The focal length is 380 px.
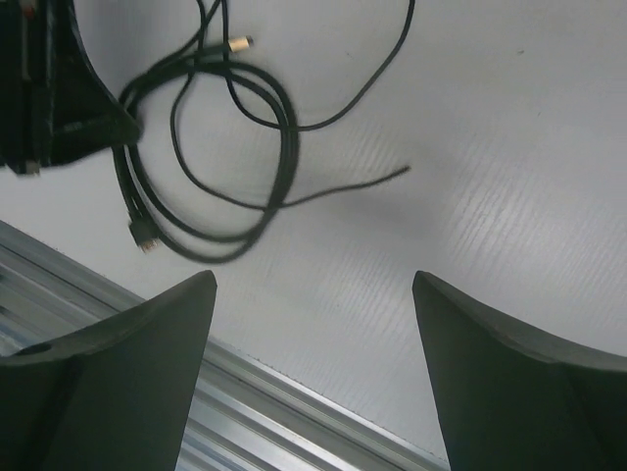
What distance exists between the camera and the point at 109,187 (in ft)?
0.97

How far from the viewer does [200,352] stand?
0.13m

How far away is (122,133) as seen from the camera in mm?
262

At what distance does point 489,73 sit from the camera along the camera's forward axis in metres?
0.22

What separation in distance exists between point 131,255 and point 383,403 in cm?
22.4

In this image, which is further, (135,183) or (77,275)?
(77,275)

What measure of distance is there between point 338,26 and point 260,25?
52mm

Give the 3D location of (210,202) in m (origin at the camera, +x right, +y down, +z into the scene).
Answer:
(-0.076, -0.028, 0.278)

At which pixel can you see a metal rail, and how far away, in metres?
(294, 392), 0.292 metres

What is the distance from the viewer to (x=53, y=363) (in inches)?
2.52

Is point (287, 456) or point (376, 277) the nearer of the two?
point (376, 277)

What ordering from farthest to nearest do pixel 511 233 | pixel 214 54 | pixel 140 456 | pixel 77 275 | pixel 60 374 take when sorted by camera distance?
pixel 77 275, pixel 214 54, pixel 511 233, pixel 140 456, pixel 60 374

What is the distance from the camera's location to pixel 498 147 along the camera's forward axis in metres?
0.23

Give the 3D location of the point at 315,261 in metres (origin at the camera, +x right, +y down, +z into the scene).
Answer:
(0.001, 0.014, 0.266)

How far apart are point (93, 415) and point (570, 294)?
0.832 feet

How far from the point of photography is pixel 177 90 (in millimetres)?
268

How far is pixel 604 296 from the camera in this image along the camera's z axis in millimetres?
226

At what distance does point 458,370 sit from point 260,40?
233mm
